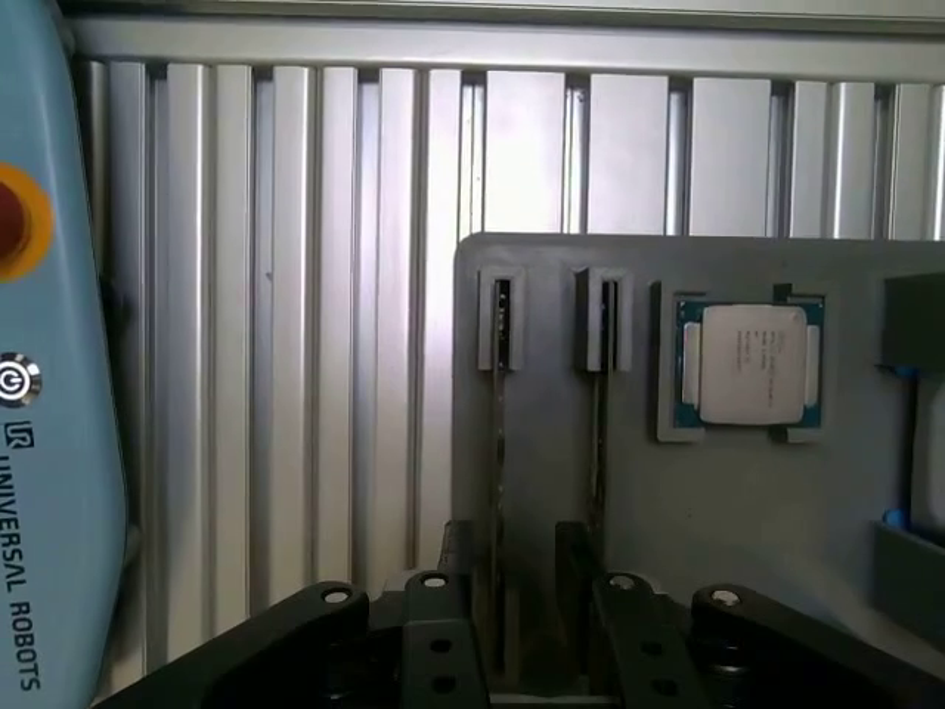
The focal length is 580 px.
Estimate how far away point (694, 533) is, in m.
0.22
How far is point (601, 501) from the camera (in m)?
0.22
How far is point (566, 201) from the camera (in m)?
0.23
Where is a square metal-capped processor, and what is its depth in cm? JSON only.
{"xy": [753, 368], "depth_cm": 20.4}
